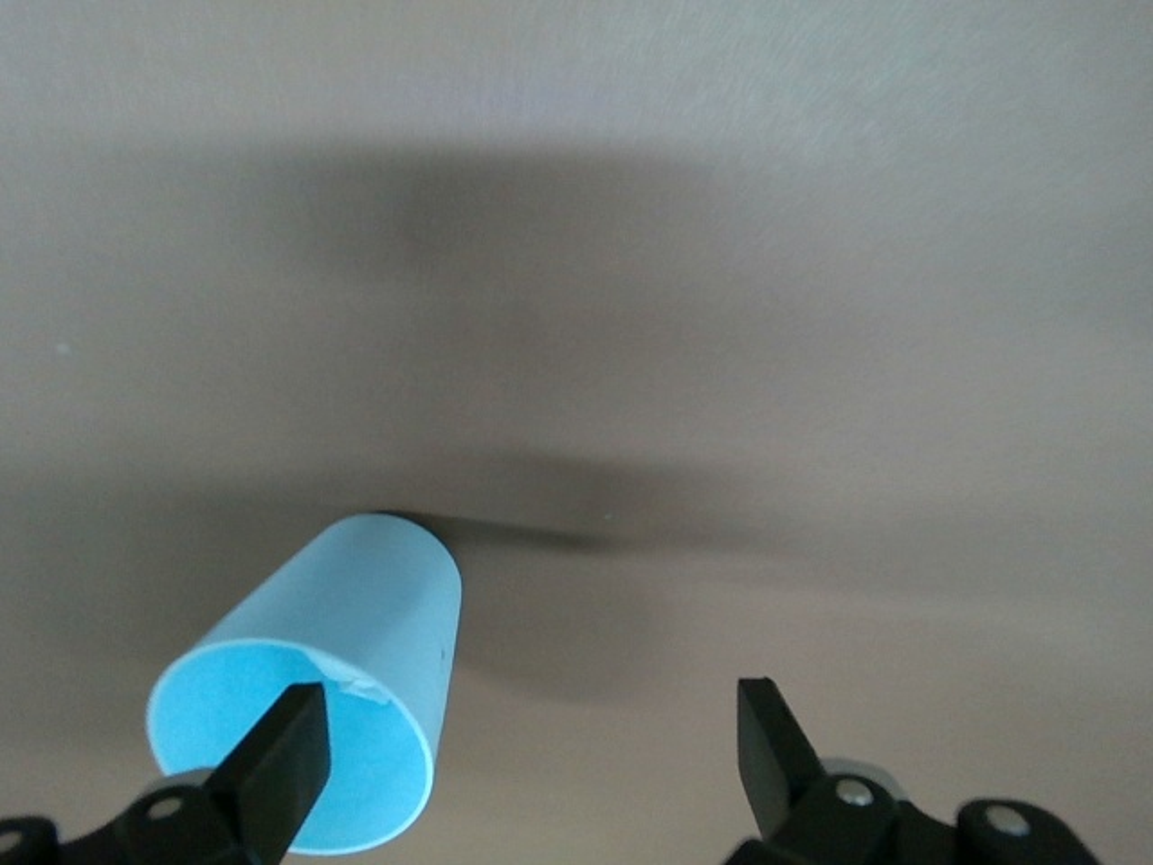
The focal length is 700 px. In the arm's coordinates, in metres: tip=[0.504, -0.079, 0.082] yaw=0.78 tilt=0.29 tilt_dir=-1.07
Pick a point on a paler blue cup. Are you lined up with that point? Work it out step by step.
Paler blue cup: pixel (357, 617)
Spot straight below the gripper: (567, 512)
Offset right in the picture ≈ -0.052 m
Offset up in the picture ≈ 0.000 m
Picture right, in the arm's axes = (cos(yaw), sin(yaw)) = (cos(0.78), sin(0.78)) = (0.711, 0.703)
Picture up, in the arm's axes = (-sin(yaw), cos(yaw)) = (-0.703, 0.711)
Move = offset right × picture right + offset up × picture up = -0.052 × (0.711, 0.703) + 0.000 × (-0.703, 0.711) = (-0.037, -0.037) m
Goal = tip + move = (0.504, -0.079) + (-0.037, -0.037) = (0.467, -0.116) m
Distance to move = √((-0.037)² + (-0.037)²) = 0.052 m
Lined up (within 0.02 m)? 0.052 ≥ 0.02, so no
